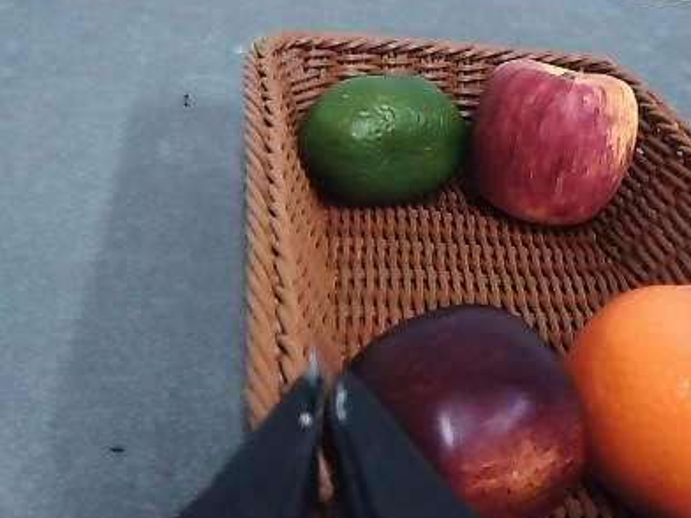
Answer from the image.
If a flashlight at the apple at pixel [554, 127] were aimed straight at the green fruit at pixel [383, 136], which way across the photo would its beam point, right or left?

left

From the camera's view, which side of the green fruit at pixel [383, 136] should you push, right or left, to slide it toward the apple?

left

